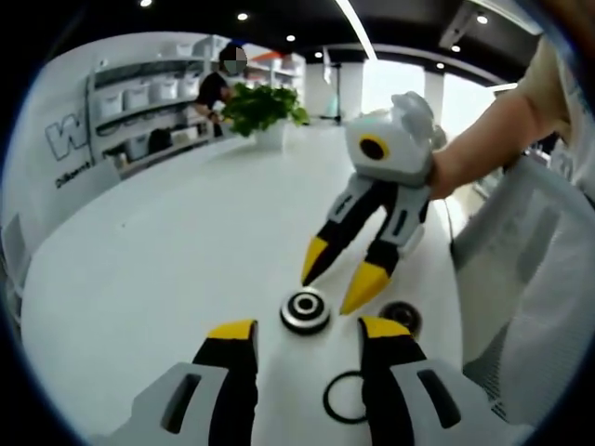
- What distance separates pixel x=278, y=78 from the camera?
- Estimated at 314.2 centimeters.
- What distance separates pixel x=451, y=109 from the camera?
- Estimated at 318.1 centimeters.
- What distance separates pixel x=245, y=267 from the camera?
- Estimated at 22.3 centimeters.
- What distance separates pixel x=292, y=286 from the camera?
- Estimated at 20.0 centimeters.
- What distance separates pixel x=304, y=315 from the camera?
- Estimated at 15.0 centimeters.
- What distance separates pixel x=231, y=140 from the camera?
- Estimated at 114.0 centimeters.
